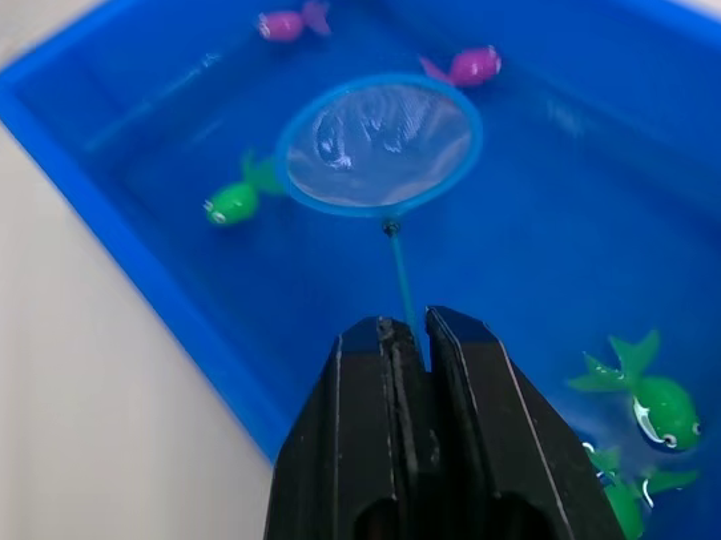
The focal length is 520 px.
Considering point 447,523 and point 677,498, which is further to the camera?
point 677,498

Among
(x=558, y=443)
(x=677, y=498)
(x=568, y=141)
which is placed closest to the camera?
(x=558, y=443)

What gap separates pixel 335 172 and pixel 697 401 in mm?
144

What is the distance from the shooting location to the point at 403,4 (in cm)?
25.5

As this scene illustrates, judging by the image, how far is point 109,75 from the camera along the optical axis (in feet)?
0.789

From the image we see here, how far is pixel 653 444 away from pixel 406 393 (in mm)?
125

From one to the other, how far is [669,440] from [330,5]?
0.249 meters

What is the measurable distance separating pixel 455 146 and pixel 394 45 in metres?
0.105

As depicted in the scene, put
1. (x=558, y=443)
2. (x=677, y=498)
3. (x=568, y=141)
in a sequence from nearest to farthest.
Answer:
1. (x=558, y=443)
2. (x=677, y=498)
3. (x=568, y=141)

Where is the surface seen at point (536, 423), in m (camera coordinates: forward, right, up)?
(0.062, 0.021, -0.019)

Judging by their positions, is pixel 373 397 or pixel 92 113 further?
pixel 92 113

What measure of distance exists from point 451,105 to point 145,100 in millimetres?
157

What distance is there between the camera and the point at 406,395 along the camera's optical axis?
0.069 metres

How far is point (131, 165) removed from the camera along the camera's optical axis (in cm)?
25.7

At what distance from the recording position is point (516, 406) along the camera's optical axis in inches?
2.51

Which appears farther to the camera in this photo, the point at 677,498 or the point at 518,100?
the point at 518,100

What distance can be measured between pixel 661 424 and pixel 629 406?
0.033ft

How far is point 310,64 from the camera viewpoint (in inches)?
10.34

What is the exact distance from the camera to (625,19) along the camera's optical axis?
18.2cm

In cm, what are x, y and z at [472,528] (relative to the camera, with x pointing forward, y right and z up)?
(5.8, 1.3, -2.9)

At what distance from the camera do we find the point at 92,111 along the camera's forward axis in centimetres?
24.4

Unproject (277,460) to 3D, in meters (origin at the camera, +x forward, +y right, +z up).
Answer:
(0.064, -0.010, -0.024)

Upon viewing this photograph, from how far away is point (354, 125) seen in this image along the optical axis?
19.8cm
